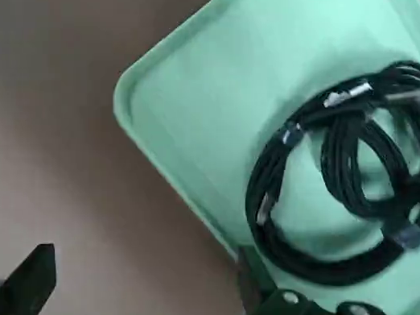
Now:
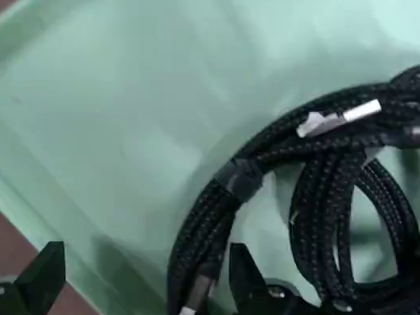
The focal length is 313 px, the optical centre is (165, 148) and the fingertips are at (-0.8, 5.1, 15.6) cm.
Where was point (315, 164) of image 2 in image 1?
[335, 123]
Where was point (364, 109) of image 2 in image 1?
[362, 90]
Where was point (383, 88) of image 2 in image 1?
[372, 77]
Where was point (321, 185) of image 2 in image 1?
[340, 136]
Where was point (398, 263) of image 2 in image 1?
[394, 189]
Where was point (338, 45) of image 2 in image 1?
[345, 50]
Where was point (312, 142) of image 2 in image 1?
[332, 109]
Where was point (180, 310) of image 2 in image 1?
[256, 219]
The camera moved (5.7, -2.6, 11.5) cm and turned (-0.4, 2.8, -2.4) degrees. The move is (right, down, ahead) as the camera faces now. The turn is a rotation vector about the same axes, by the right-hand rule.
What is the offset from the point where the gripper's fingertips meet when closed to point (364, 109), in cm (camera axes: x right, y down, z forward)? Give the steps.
In image 1: (362, 90)
Lens distortion: small
Corrected for the turn = (362, 90) rotated by (0.4, -2.8, 2.4) degrees = (344, 97)
Parallax in x = 344 - 364 = -20 px
Pixels from centre = 344 - 165 = 179 px
Depth = (focal length * move right - pixels from centre * move ahead) / parallax = (313 * 5.7 - 179 * 11.5) / (-20) = (1784.1 - 2058.5) / (-20) = -274.4 / (-20) = 13.7 cm
Right of the camera = (x - centre x) * depth / focal length = (364 - 165) * 13.7 / 313 = 8.7 cm
Down from the camera = (y - centre y) * depth / focal length = (109 - 148) * 13.7 / 313 = -1.7 cm
Offset = (right, down, depth) - fingertips = (8.7, -1.7, 13.7) - (-0.8, 5.1, 15.6) = (9.5, -6.8, -1.9) cm
Is that point where the fingertips would close? no
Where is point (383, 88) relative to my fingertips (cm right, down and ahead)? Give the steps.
In image 1: (372, 77)
Lens distortion: small
Corrected for the turn = (372, 77) rotated by (0.4, -2.8, 2.4) degrees = (354, 85)
Parallax in x = 354 - 383 = -29 px
Pixels from centre = 354 - 165 = 189 px
Depth = (focal length * move right - pixels from centre * move ahead) / parallax = (313 * 5.7 - 189 * 11.5) / (-29) = (1784.1 - 2173.5) / (-29) = -389.4 / (-29) = 13.4 cm
Right of the camera = (x - centre x) * depth / focal length = (383 - 165) * 13.4 / 313 = 9.3 cm
Down from the camera = (y - centre y) * depth / focal length = (88 - 148) * 13.4 / 313 = -2.6 cm
Offset = (right, down, depth) - fingertips = (9.3, -2.6, 13.4) - (-0.8, 5.1, 15.6) = (10.1, -7.7, -2.2) cm
Is that point where the fingertips would close? no
